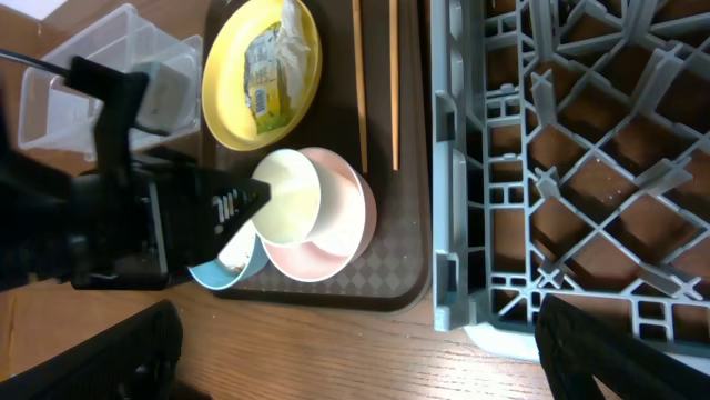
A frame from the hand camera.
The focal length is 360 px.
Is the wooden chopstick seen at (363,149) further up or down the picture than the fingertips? up
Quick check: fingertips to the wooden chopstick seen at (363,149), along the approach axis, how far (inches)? 10.3 inches
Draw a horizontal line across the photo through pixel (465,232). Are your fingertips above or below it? below
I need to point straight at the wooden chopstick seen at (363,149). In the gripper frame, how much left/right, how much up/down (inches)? right: 0.4 inches and down: 1.2 inches
